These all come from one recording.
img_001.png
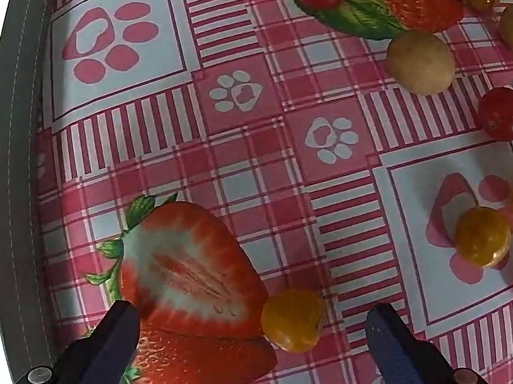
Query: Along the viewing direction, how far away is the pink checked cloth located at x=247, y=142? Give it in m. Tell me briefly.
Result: 0.126m from the camera.
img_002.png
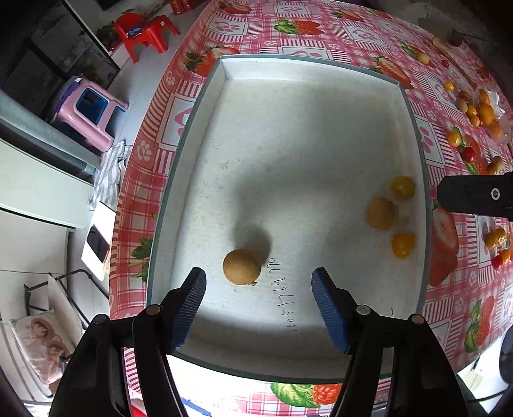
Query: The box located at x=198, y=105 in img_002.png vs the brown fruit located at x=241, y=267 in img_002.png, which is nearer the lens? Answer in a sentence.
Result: The nearer one is the brown fruit.
